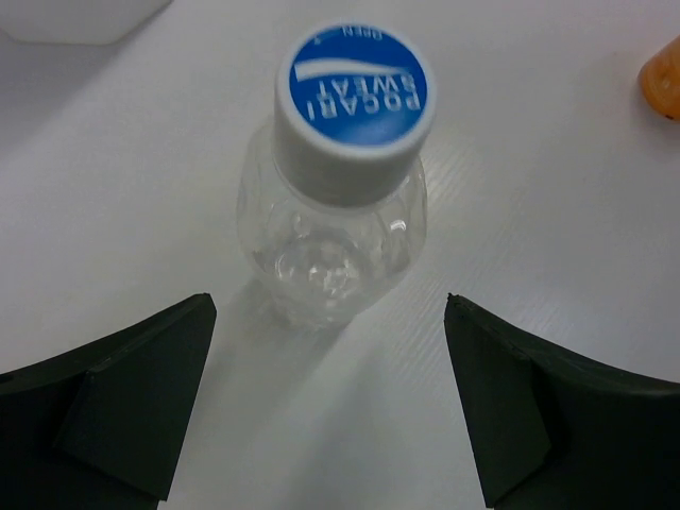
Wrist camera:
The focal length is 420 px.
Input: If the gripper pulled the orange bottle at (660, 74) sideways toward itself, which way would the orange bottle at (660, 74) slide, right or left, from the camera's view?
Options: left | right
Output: left
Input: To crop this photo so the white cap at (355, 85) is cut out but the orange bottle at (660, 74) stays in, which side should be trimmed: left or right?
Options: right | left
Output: left
